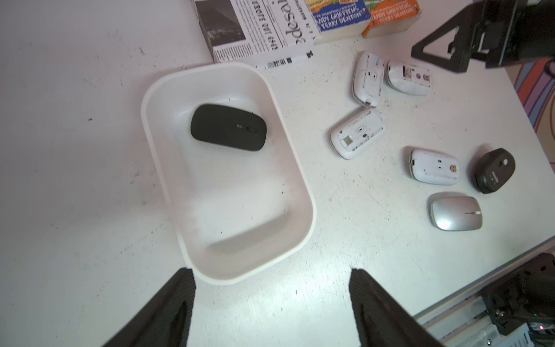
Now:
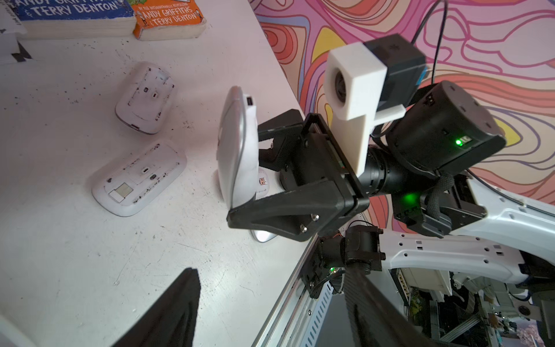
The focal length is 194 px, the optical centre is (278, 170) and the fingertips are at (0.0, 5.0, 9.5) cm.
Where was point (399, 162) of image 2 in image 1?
out of view
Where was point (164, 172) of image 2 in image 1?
[372, 133]
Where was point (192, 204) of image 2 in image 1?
[382, 168]
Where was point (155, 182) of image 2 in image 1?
[366, 139]
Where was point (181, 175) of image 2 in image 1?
[379, 141]
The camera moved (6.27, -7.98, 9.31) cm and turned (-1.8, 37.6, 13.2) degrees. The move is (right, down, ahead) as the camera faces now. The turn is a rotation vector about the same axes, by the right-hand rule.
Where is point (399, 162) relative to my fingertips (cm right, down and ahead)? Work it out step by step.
Same point in image 1: out of view, so can't triangulate
Depth ~ 20.4 cm
Right of the camera = (x - centre x) * depth / focal length = (399 - 278) * 20.4 / 194 = 12.7 cm
Down from the camera = (y - centre y) * depth / focal length = (162 - 170) * 20.4 / 194 = -0.8 cm
From the fingertips = (right, down, depth) - fingertips = (12.7, -0.8, 20.4) - (0.0, 5.0, 9.5) = (12.7, -5.8, 10.9) cm
Is that point where the fingertips would close? no
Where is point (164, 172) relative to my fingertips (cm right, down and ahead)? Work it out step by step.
Same point in image 1: (372, 133)
Lens distortion: small
Corrected for the turn = (372, 133) rotated by (1.8, -37.6, -13.2) degrees = (228, 124)
Parallax in x = 228 - 164 = 64 px
Pixels from centre = 228 - 278 = -50 px
Depth = (focal length * move right - pixels from centre * move ahead) / parallax = (194 * 6.27 - (-50) * 9.31) / 64 = (1216.38 - (-465.5)) / 64 = 1681.88 / 64 = 26.3 cm
Right of the camera = (x - centre x) * depth / focal length = (164 - 278) * 26.3 / 194 = -15.5 cm
Down from the camera = (y - centre y) * depth / focal length = (172 - 170) * 26.3 / 194 = 0.3 cm
From the fingertips = (right, down, depth) - fingertips = (-15.5, 0.3, 26.3) - (0.0, 5.0, 9.5) = (-15.5, -4.7, 16.8) cm
Is that point where the fingertips would close? no
